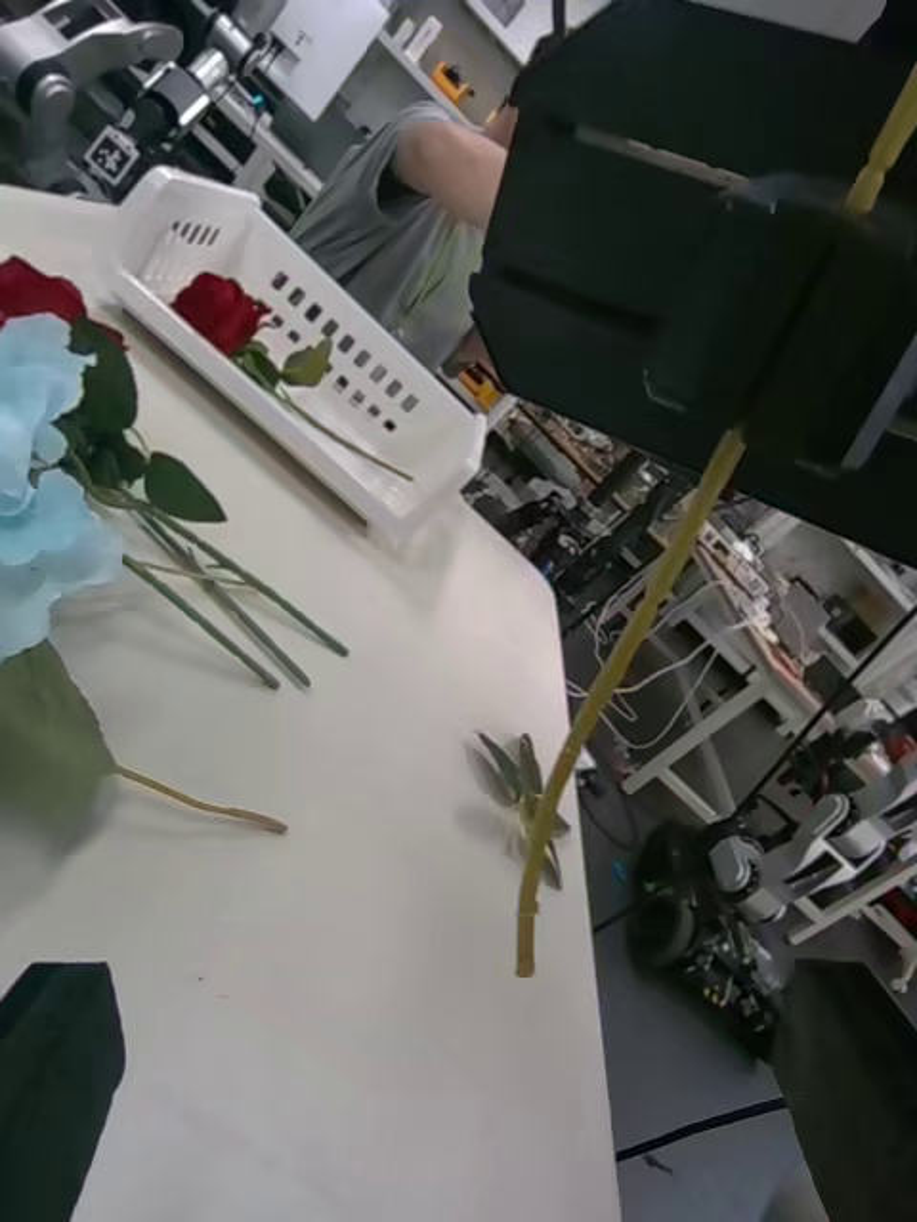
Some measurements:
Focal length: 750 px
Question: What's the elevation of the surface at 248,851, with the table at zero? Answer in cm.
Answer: 0.0 centimeters

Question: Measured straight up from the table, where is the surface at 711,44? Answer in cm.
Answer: 30.2 centimeters

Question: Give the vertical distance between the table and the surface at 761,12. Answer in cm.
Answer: 30.8 centimeters

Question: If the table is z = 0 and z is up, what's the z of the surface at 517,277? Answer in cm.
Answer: 26.0 centimeters

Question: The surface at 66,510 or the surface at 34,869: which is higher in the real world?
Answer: the surface at 66,510

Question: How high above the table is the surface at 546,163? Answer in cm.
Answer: 27.7 centimeters

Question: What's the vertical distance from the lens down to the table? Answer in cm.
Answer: 26.2 centimeters

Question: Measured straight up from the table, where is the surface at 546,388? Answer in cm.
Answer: 25.0 centimeters

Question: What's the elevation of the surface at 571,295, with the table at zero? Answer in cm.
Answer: 26.5 centimeters

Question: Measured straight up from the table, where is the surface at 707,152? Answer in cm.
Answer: 29.3 centimeters

